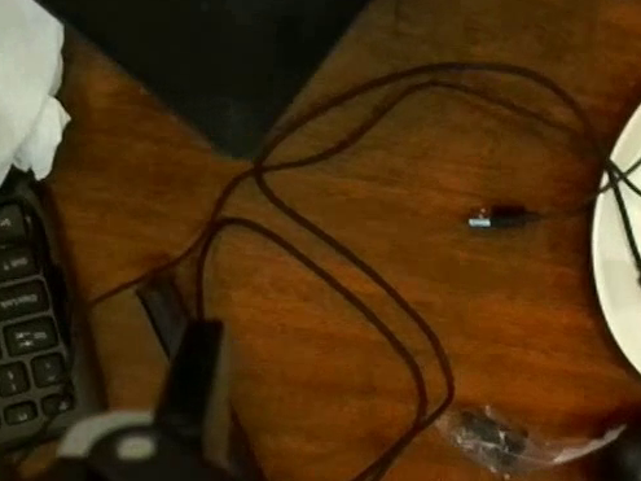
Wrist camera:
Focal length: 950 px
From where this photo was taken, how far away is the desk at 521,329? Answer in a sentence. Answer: Relative to the camera, the desk at 521,329 sits at a depth of 55.3 cm.
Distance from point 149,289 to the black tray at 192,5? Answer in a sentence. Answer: The Euclidean distance from the black tray at 192,5 to point 149,289 measures 22.6 cm.
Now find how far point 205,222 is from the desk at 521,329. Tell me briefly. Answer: Straight-line distance, the desk at 521,329 to point 205,222: 19.4 cm.
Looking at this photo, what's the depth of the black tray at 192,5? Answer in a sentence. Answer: Measured from the camera, the black tray at 192,5 is 27.0 cm away.
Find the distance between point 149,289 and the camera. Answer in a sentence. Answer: Point 149,289 has a depth from the camera of 47.2 cm.
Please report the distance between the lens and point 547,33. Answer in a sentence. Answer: In camera coordinates, point 547,33 has a depth of 53.0 cm.
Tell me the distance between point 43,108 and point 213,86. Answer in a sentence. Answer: The distance separating point 43,108 and point 213,86 is roughly 20.4 cm.
